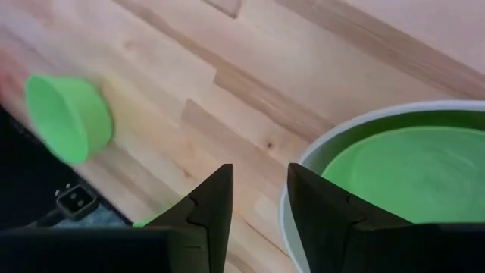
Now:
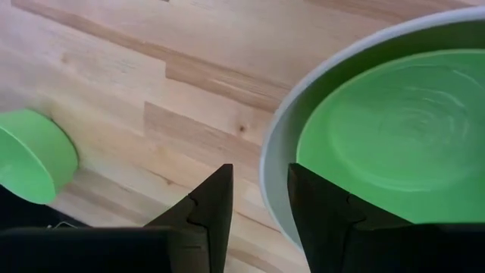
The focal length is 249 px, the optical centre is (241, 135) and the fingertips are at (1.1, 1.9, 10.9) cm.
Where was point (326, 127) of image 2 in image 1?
[351, 165]
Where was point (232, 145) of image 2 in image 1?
[256, 156]
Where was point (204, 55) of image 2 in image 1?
[253, 72]
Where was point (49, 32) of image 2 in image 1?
[122, 20]
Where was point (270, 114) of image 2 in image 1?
[299, 138]
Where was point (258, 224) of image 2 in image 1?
[262, 236]
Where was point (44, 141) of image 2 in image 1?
[88, 110]
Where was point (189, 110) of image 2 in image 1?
[225, 116]
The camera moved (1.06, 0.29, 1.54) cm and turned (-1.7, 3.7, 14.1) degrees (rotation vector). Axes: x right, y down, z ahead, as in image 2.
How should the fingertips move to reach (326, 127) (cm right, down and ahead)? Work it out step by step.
In image 1: (351, 165)
Lens distortion: small
With the camera's turn undone = (351, 165) rotated by (1.7, -3.7, -14.1) degrees = (335, 132)
Shift in x = 335 - 326 = 9 px, too small to triangulate
Depth by eye ≈ 16.9 cm
Right of the camera = (x - centre x) * depth / focal length = (326 - 241) * 16.9 / 249 = 5.8 cm
Down from the camera = (y - centre y) * depth / focal length = (127 - 135) * 16.9 / 249 = -0.5 cm
From the fingertips = (right, down, depth) - fingertips = (5.8, -0.5, 16.9) - (1.1, 1.9, 10.9) = (4.7, -2.4, 6.0) cm
Between the fingers? no
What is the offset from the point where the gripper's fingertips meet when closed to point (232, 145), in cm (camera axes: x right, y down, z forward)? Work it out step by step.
In image 1: (256, 156)
Lens distortion: small
With the camera's turn undone = (256, 156) rotated by (1.7, -3.7, -14.1) degrees = (244, 146)
Shift in x = 244 - 232 = 12 px
Pixels from centre = 244 - 241 = 3 px
Depth = (focal length * move right - pixels from centre * move ahead) / shift = (249 * 1.06 - 3 * 1.54) / 12 = (263.94 - 4.62) / 12 = 259.32 / 12 = 21.6 cm
Right of the camera = (x - centre x) * depth / focal length = (232 - 241) * 21.6 / 249 = -0.8 cm
Down from the camera = (y - centre y) * depth / focal length = (145 - 135) * 21.6 / 249 = 0.9 cm
From the fingertips = (right, down, depth) - fingertips = (-0.8, 0.9, 21.6) - (1.1, 1.9, 10.9) = (-1.9, -1.0, 10.7) cm
Between the fingers? no
